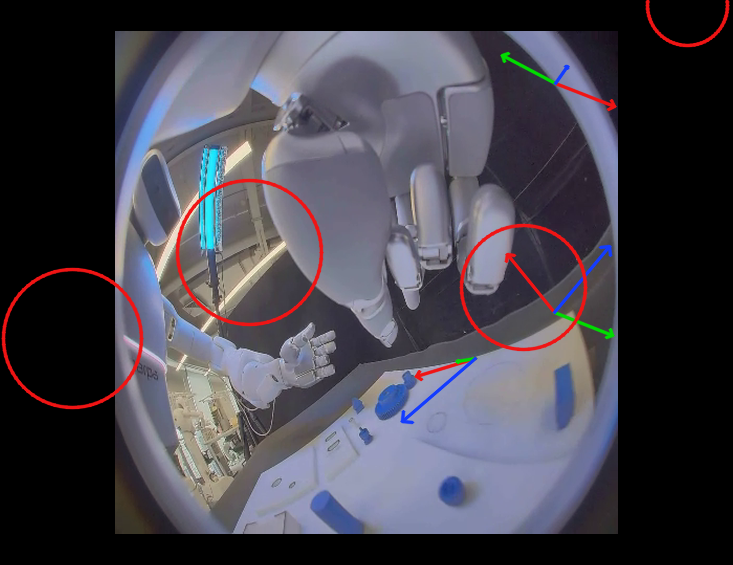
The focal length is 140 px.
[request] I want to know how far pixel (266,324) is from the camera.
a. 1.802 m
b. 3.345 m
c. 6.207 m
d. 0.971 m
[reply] d
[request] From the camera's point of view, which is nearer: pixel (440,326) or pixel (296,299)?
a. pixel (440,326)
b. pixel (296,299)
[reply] a
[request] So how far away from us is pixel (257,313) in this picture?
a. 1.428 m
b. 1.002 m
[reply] b
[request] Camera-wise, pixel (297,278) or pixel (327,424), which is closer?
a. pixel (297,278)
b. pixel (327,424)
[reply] b
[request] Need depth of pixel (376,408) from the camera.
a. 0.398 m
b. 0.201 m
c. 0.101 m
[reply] b
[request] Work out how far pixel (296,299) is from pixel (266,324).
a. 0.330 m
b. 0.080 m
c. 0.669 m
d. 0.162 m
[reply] a
